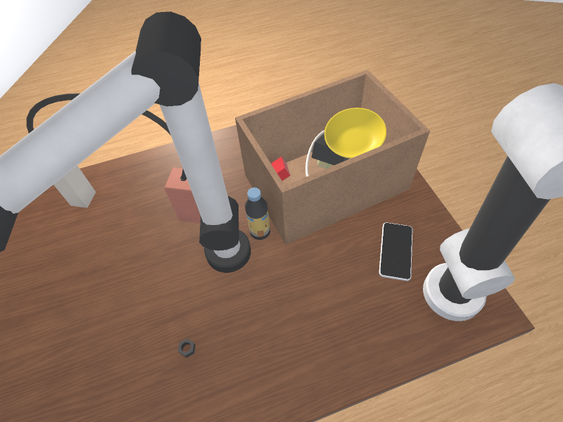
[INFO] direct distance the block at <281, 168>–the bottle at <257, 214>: 19 cm
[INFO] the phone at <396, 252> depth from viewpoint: 98 cm
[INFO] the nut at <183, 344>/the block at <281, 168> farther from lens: the block
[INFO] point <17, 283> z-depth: 99 cm
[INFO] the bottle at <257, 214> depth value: 94 cm
